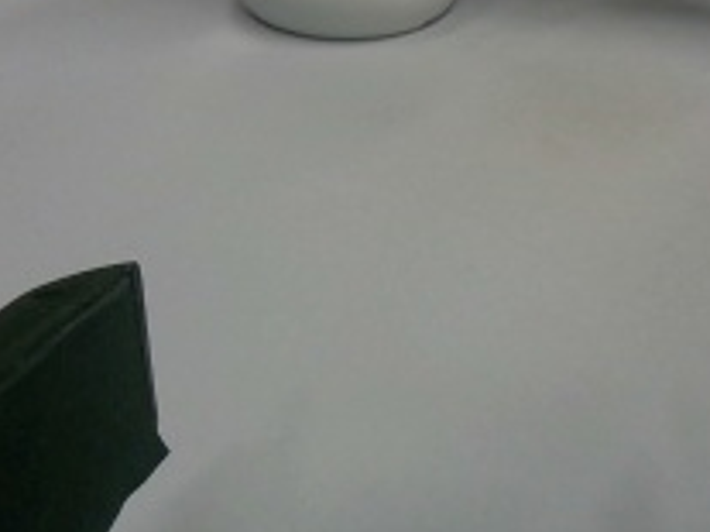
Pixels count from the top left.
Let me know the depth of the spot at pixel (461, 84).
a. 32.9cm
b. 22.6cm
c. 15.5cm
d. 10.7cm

a. 32.9cm

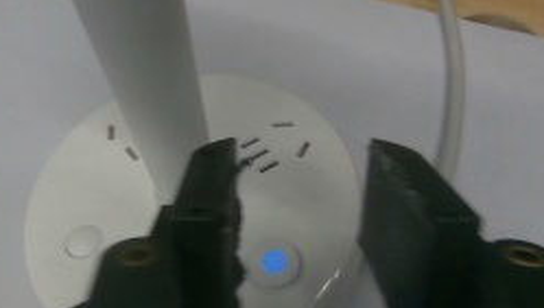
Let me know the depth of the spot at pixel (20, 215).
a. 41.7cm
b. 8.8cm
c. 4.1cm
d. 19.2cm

d. 19.2cm

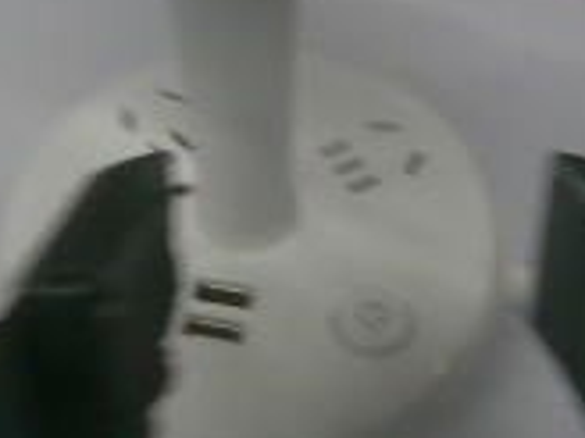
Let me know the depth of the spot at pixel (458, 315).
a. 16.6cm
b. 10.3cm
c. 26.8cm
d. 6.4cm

a. 16.6cm

